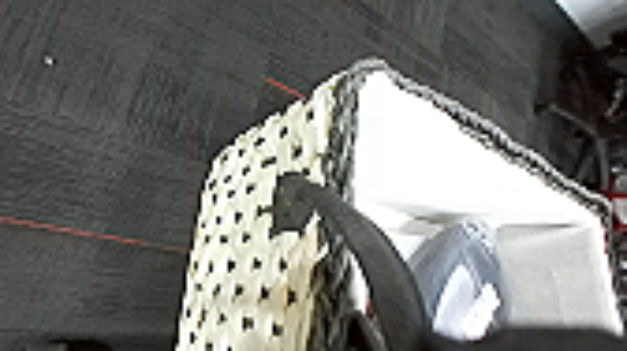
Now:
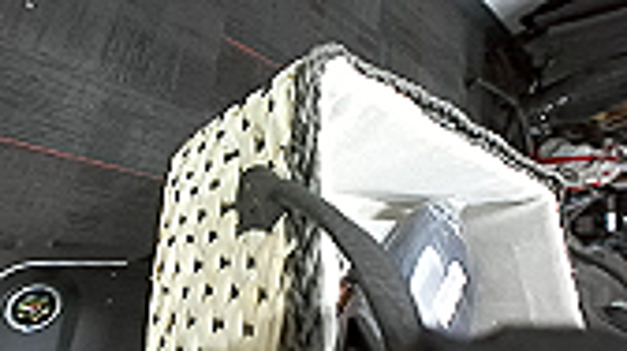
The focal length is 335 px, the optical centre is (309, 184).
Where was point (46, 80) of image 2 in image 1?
[65, 148]
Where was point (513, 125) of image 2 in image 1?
[588, 158]
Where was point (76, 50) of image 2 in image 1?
[100, 110]
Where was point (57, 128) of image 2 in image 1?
[76, 204]
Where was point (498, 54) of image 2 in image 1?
[576, 72]
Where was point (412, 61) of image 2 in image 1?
[477, 87]
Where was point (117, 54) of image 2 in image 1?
[145, 110]
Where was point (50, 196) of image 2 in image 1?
[66, 282]
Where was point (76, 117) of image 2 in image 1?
[97, 189]
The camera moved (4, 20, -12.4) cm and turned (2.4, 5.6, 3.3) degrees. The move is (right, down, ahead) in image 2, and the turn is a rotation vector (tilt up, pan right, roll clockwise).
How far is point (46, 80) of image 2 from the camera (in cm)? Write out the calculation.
Match in image 1: (65, 148)
Lens distortion: small
Without the rotation = (65, 148) rotated by (-2.4, -5.6, -3.3) degrees = (10, 176)
Parallax in y = 176 - 80 = 96 px
Pixels from centre = 176 - 184 = -8 px
Depth = (focal length * move down - pixels from centre * move ahead) / parallax = (335 * 20 - (-8) * (-12.4)) / 96 = (6700 - 99.2) / 96 = 6600.8 / 96 = 68.8 cm
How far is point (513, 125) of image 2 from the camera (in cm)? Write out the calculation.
Match in image 1: (588, 158)
Lens distortion: small
Without the rotation = (588, 158) rotated by (-2.4, -5.6, -3.3) degrees = (534, 159)
Parallax in y = 159 - 125 = 34 px
Pixels from centre = 159 - 184 = -25 px
Depth = (focal length * move down - pixels from centre * move ahead) / parallax = (335 * 20 - (-25) * (-12.4)) / 34 = (6700 - 310) / 34 = 6390 / 34 = 187.9 cm
